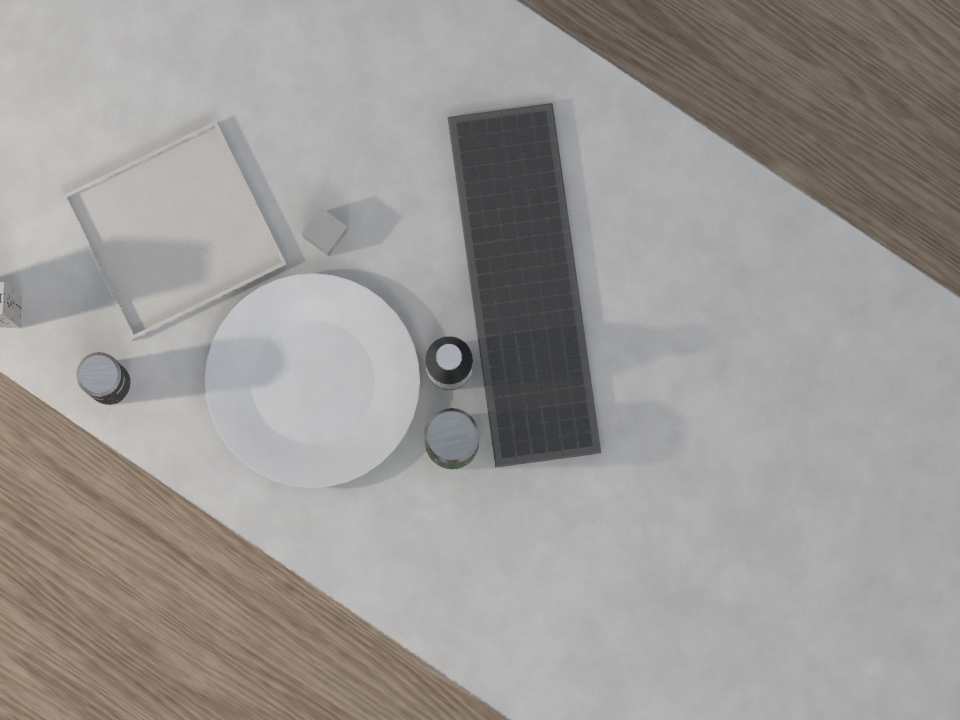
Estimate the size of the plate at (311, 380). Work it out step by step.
True size ≈ 26.0 cm
Opposite edges: (236, 456), (387, 305)
Size in pixels = √((387 - 236)² + (456 - 305)²) = 214 px
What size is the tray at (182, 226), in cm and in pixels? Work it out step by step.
True size ≈ 20.9 cm
Opposite edges: (97, 268), (251, 193)
Size in pixels = √((251 - 97)² + (268 - 193)²) = 171 px
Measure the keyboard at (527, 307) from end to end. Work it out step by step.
True size ≈ 43.3 cm
Opposite edges: (500, 110), (548, 460)
Size in pixels = √((548 - 500)² + (460 - 110)²) = 353 px
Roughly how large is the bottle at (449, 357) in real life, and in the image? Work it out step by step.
True size ≈ 6.5 cm
Opposite edges: (449, 336), (449, 389)
Size in pixels = 389 - 336 = 53 px
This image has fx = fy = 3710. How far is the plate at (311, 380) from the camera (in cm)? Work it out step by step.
Distance = focal length · true size / size in pixels = 3710 · 26.0 / 214 = 450.7 cm
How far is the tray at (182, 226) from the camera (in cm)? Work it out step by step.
Distance = focal length · true size / size in pixels = 3710 · 20.9 / 171 = 453.4 cm
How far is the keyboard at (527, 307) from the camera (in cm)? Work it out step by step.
Distance = focal length · true size / size in pixels = 3710 · 43.3 / 353 = 455.1 cm
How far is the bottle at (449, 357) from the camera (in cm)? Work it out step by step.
Distance = focal length · true size / size in pixels = 3710 · 6.5 / 53 = 455.0 cm
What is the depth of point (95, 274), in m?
4.546
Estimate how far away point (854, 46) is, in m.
5.292
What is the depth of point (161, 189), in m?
4.553
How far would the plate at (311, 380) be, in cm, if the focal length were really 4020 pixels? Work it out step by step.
Distance = focal length · true size / size in pixels = 4020 · 26.0 / 214 = 488.4 cm
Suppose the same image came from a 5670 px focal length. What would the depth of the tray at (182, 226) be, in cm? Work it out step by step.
Distance = focal length · true size / size in pixels = 5670 · 20.9 / 171 = 693.0 cm
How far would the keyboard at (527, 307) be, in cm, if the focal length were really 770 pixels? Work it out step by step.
Distance = focal length · true size / size in pixels = 770 · 43.3 / 353 = 94.5 cm
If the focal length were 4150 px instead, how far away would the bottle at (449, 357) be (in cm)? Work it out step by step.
Distance = focal length · true size / size in pixels = 4150 · 6.5 / 53 = 509.0 cm
